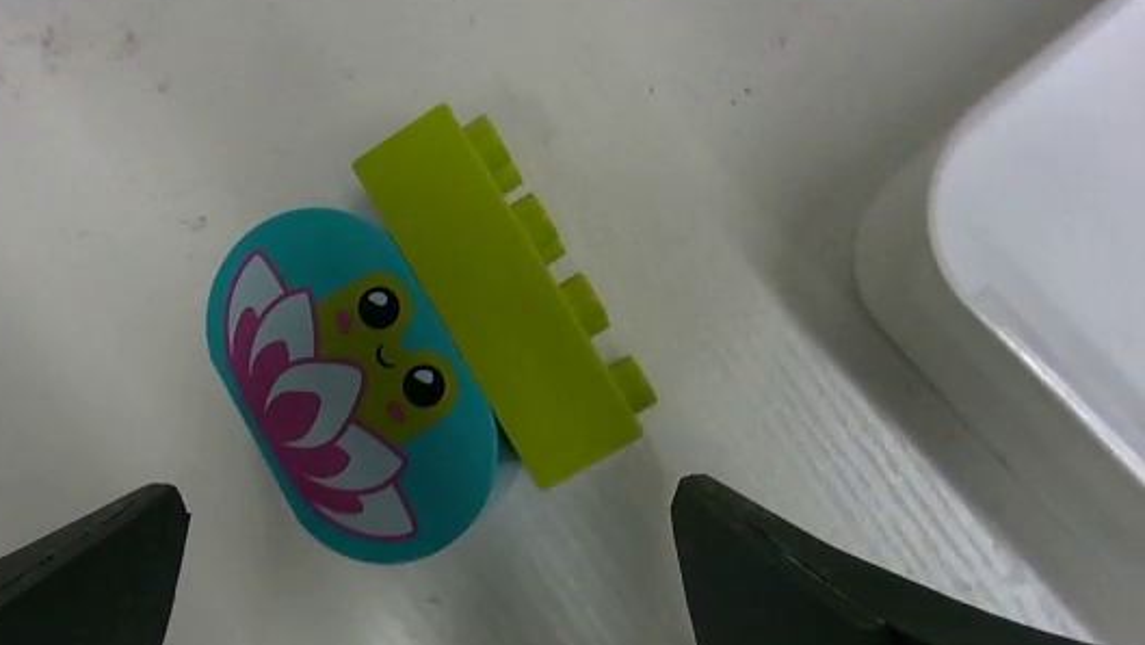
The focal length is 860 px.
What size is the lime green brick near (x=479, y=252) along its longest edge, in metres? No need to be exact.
My estimate is 0.06 m.
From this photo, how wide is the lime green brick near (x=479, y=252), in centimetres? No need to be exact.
Somewhere near 2 cm.
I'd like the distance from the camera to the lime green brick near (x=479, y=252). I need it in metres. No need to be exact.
About 0.14 m.
